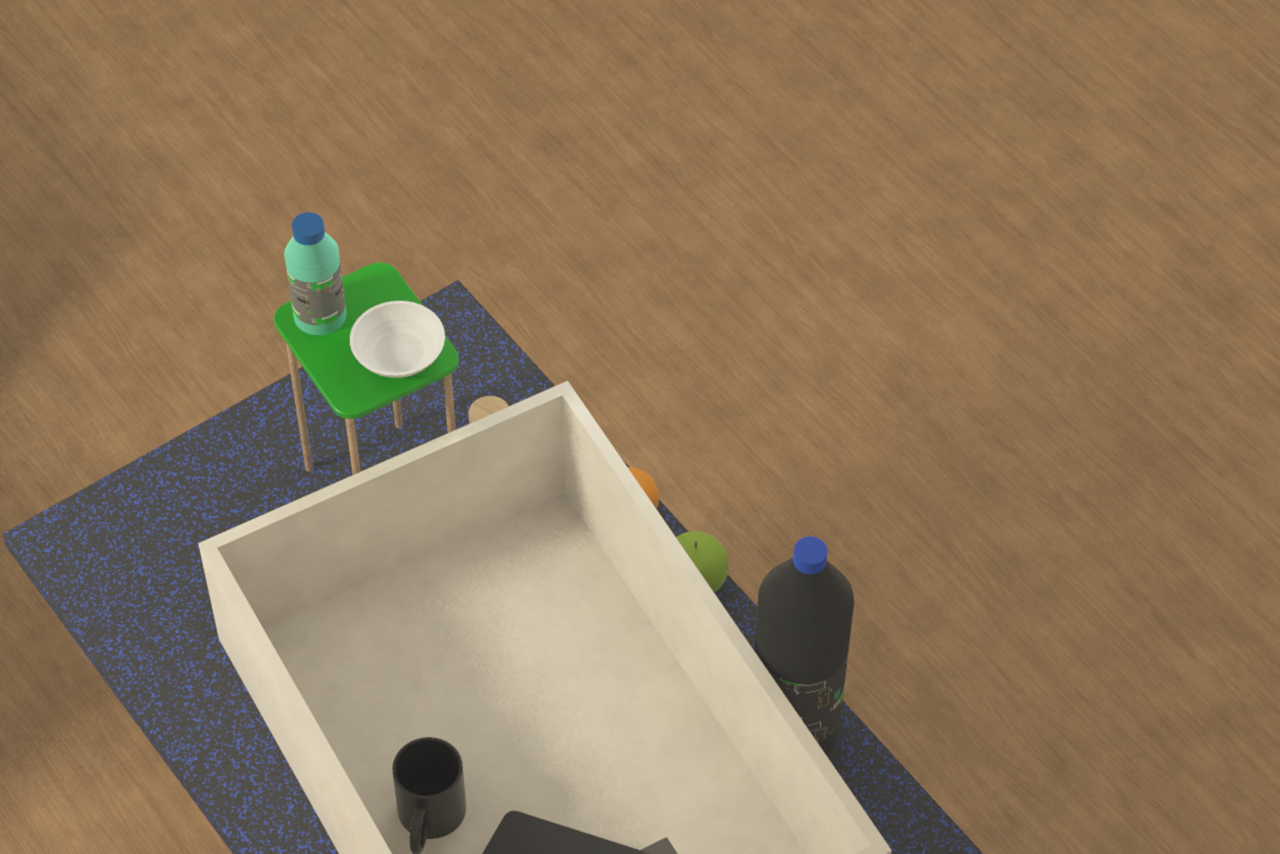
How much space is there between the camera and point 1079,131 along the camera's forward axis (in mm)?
4159

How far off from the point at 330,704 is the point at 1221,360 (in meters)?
1.618

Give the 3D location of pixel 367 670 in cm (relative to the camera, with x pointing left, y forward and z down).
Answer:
(27.0, 280.7, 24.2)

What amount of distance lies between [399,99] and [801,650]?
182.7 cm

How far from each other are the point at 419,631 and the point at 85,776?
85.1cm

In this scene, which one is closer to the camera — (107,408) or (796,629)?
(796,629)

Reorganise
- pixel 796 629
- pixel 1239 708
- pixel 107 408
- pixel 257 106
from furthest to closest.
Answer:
pixel 257 106 → pixel 107 408 → pixel 1239 708 → pixel 796 629

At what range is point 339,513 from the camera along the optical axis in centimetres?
275.5

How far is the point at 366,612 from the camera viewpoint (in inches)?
112.10

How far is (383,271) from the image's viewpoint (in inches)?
109.76

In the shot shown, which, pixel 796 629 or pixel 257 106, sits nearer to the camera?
pixel 796 629

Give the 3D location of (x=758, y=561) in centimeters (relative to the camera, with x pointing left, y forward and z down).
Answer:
(-15.5, 370.3, 17.6)

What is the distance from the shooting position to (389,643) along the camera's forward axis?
9.271 ft

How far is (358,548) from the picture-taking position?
2.816 metres

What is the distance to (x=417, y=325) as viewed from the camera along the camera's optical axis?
273.4 centimetres

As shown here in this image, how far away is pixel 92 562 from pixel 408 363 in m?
0.427

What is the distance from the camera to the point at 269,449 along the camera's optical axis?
9.750ft
